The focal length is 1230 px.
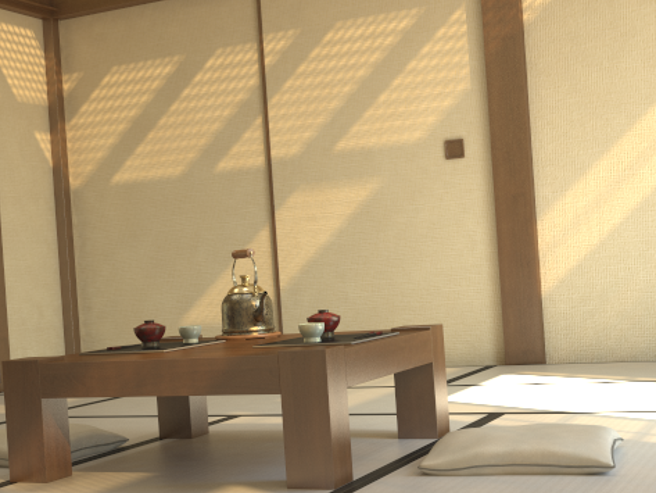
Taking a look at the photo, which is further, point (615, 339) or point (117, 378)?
point (615, 339)

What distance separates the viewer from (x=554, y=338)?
21.2 feet

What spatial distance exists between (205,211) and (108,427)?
8.88 feet

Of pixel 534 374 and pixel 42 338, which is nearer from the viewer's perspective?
pixel 534 374

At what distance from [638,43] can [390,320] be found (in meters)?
1.88

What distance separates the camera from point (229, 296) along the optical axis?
13.3 feet

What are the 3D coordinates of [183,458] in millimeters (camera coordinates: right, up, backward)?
(-440, -650, -3725)

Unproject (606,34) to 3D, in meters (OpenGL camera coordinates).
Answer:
(1.37, 1.05, -6.36)

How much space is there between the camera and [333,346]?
125 inches

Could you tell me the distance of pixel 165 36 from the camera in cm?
732

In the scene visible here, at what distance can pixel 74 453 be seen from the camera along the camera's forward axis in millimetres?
3847

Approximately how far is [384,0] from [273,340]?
343cm

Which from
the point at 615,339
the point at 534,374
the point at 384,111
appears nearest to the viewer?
the point at 534,374

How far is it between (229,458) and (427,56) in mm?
3541

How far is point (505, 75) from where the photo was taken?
647 cm

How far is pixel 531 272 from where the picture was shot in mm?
6421

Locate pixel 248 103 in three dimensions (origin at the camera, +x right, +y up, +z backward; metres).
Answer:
(-0.46, 0.82, -7.12)

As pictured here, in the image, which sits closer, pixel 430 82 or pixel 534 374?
pixel 534 374

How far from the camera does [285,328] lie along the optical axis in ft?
23.0

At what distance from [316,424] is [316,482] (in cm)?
15

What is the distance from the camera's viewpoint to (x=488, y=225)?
21.6ft

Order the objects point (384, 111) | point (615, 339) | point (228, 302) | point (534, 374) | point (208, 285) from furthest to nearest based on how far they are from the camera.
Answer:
point (208, 285), point (384, 111), point (615, 339), point (534, 374), point (228, 302)

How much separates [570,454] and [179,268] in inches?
175
